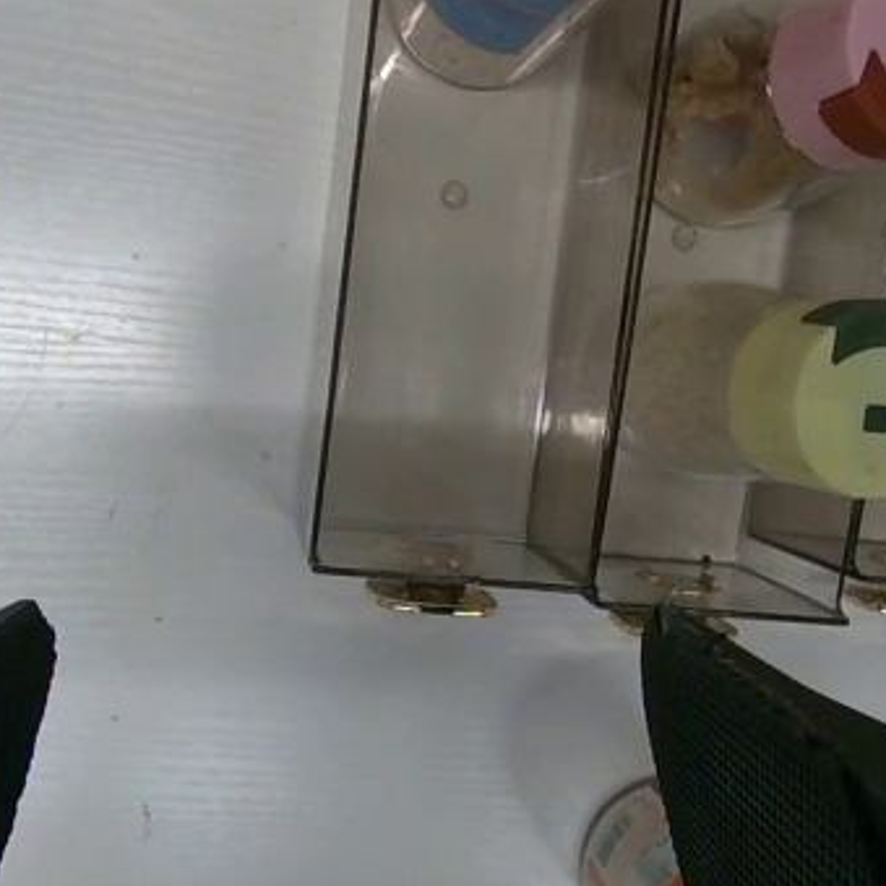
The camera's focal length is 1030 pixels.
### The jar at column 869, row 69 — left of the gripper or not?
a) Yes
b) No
b) No

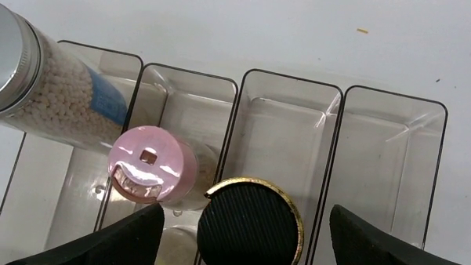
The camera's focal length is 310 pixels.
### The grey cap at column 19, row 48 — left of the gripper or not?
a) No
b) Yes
b) Yes

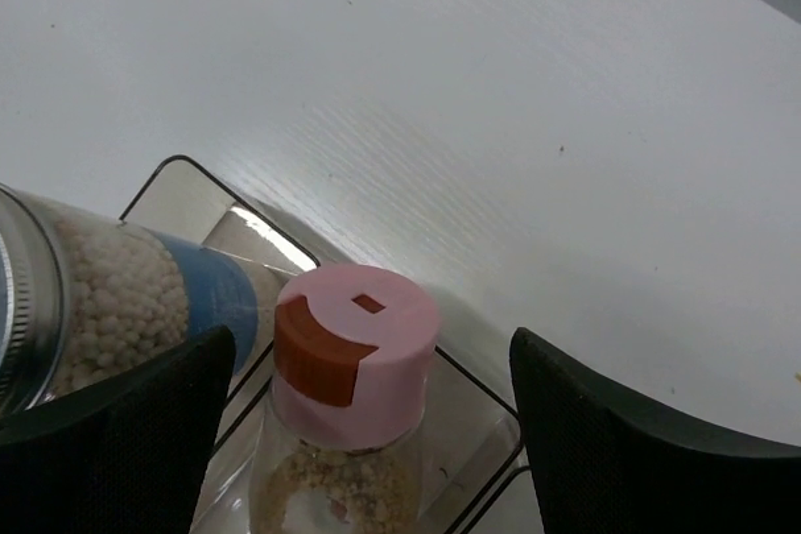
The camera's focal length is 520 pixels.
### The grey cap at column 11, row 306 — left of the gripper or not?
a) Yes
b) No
a) Yes

